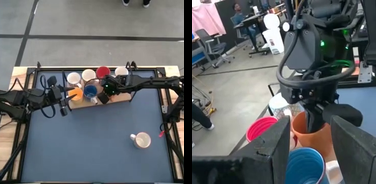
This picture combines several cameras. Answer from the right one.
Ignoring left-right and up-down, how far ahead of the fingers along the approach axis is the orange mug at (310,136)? about 0.20 metres
